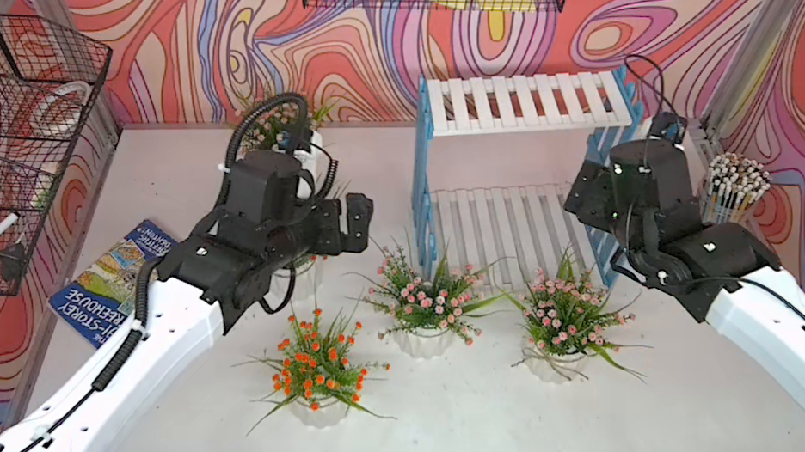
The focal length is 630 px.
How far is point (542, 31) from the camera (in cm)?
112.4
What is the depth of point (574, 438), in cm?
85.5
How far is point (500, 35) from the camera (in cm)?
112.9
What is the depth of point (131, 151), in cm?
123.9
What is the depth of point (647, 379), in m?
0.75
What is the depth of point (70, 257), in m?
1.08
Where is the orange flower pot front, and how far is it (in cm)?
(312, 377), 74.9 cm
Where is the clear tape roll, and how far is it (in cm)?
(60, 105), 89.1 cm
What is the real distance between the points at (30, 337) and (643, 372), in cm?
89.5
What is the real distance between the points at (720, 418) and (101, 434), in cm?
79.6
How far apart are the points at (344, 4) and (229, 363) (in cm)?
62.5
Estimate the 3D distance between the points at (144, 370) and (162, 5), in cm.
77.0
